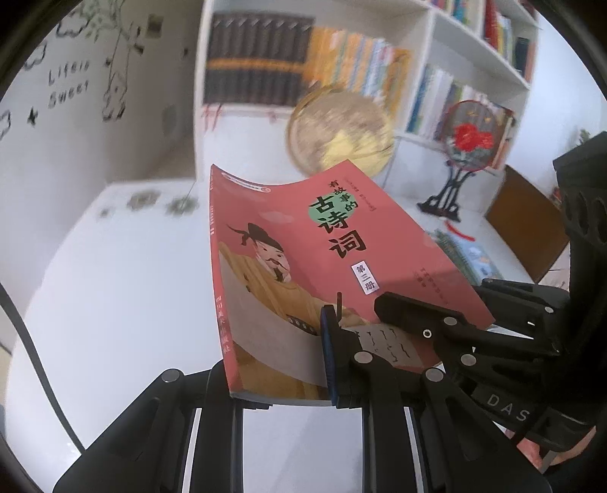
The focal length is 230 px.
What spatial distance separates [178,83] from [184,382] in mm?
3233

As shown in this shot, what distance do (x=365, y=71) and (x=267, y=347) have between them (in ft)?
1.98

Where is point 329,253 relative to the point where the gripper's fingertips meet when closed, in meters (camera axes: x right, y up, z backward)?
(0.020, 0.035, -0.036)

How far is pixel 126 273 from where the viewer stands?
11.56 inches

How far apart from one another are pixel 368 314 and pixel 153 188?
568 mm

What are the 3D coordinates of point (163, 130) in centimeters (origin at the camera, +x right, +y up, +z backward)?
(-156.4, 139.1, -204.9)

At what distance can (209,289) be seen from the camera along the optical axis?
30.7 centimetres

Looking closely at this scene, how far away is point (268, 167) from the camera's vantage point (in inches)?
21.04

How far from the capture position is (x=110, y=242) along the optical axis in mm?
331

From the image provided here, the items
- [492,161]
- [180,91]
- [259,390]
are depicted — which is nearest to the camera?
[259,390]

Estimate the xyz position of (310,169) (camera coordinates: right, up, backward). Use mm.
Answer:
(18, 151, -404)

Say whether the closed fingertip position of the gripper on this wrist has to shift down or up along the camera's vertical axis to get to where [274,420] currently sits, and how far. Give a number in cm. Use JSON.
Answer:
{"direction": "down", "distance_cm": 14.1}

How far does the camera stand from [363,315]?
133 millimetres

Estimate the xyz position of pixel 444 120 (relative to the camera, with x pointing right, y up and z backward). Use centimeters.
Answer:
(35.3, 32.5, -42.6)

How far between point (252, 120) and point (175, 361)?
476 mm

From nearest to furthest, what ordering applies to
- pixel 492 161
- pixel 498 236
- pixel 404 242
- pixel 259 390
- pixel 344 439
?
pixel 259 390 → pixel 404 242 → pixel 344 439 → pixel 492 161 → pixel 498 236

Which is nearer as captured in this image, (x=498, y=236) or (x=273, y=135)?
(x=273, y=135)

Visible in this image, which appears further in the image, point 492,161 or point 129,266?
point 492,161

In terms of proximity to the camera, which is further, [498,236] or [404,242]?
[498,236]

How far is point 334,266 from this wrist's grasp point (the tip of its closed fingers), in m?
0.04

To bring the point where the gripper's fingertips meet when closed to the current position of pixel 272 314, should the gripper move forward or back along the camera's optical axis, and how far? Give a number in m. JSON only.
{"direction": "back", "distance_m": 0.034}

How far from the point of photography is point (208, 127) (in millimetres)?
436

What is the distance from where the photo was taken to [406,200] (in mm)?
626

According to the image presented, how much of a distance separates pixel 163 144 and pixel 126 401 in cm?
276.1

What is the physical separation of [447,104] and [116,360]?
902mm

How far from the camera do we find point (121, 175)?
1479mm

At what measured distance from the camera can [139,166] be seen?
5.701 ft
